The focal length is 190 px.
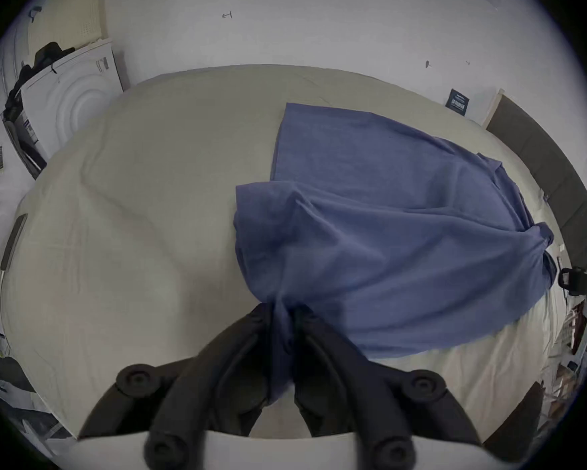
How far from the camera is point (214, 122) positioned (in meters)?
0.240

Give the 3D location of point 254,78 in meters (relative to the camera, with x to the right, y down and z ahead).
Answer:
(-0.104, -0.439, 0.407)

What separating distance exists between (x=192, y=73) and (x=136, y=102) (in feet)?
1.111

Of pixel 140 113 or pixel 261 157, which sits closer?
pixel 261 157

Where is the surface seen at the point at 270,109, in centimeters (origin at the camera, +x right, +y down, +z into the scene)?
(-3.7, -21.1, 27.2)

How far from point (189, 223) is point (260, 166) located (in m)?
0.095

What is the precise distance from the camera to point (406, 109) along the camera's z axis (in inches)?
15.43

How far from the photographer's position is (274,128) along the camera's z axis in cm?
23.6

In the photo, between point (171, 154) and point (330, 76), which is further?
point (330, 76)

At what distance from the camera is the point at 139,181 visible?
16.9 centimetres

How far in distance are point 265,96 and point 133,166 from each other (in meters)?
0.278

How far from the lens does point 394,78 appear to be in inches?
25.78

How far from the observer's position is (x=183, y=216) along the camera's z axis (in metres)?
0.151

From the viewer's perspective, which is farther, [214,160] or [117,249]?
[214,160]

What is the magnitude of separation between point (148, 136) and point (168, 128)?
0.117 feet

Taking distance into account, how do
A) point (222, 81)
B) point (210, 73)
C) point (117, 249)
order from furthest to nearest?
point (210, 73)
point (222, 81)
point (117, 249)

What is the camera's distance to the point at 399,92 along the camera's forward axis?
555mm

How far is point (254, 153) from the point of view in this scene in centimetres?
20.2

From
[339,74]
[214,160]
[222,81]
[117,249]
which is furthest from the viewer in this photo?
[339,74]

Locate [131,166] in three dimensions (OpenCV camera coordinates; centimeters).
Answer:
(-21.8, -9.0, 18.3)

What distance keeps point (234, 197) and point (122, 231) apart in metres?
0.121

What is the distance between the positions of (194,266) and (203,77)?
0.665m

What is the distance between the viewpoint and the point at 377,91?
0.461 m
